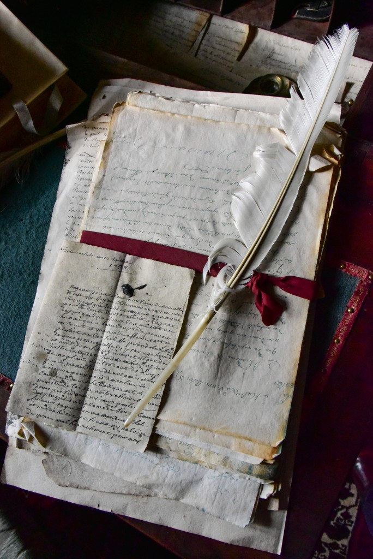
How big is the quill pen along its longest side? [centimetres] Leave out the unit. 31.2
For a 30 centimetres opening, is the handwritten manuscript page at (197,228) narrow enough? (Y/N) Y
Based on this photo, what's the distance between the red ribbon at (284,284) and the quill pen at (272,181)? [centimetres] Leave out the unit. 7.3
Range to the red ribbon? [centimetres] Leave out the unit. 39.2
